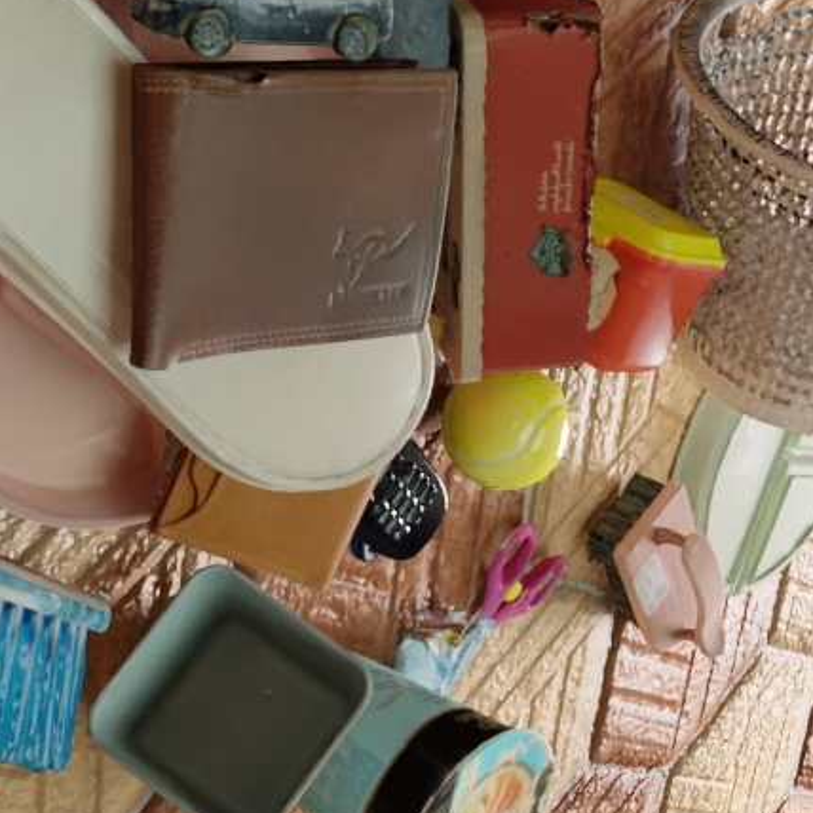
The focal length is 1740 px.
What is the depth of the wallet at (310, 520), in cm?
72.6
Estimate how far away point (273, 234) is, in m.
0.583
